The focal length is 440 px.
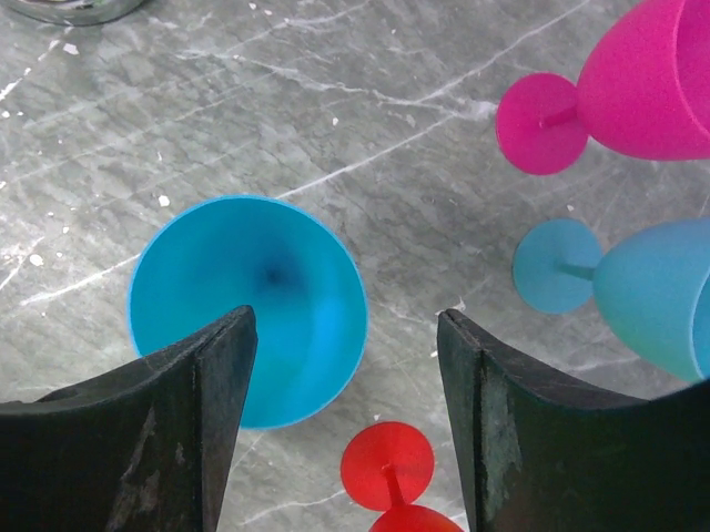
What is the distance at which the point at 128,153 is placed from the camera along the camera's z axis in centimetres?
29.3

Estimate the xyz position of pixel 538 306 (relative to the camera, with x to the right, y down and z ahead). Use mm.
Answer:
(137, 34, 341)

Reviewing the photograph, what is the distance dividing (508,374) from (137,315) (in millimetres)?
124

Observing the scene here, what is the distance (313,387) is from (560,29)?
312 millimetres

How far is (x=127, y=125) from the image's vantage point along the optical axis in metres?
0.291

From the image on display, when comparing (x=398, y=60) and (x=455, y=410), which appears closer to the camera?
(x=455, y=410)

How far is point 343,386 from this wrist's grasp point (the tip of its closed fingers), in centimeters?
3.0

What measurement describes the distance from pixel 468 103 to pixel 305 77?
0.119 metres

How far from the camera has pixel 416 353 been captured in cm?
33.5

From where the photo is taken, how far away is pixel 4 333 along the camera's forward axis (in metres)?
0.297

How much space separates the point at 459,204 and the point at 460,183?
0.016m

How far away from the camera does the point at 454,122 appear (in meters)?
0.317

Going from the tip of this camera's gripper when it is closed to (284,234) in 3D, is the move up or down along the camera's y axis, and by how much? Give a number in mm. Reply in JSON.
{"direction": "up", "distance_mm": 30}

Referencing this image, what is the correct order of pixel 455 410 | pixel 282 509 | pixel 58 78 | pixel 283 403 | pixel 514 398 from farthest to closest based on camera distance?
pixel 282 509 → pixel 58 78 → pixel 283 403 → pixel 455 410 → pixel 514 398

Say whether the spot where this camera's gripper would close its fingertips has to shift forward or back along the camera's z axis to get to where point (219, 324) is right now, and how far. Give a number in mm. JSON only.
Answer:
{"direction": "back", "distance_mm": 26}

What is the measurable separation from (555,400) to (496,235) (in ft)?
0.901

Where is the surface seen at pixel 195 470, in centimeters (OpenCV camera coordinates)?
(-3.3, 4.1, 8.6)

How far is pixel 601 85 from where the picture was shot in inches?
8.10

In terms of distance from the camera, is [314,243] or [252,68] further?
[252,68]

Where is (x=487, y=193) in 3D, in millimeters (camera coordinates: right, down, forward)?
(93, -52, 327)

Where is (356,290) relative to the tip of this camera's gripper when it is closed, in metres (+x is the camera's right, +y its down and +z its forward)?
(0.001, -0.006, 0.017)

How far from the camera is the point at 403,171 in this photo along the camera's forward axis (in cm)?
31.7

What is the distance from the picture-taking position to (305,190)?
0.310 meters

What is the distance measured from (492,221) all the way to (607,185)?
9.8 centimetres

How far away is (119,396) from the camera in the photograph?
69 millimetres

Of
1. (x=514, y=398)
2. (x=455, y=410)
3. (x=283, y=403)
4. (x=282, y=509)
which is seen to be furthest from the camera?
(x=282, y=509)
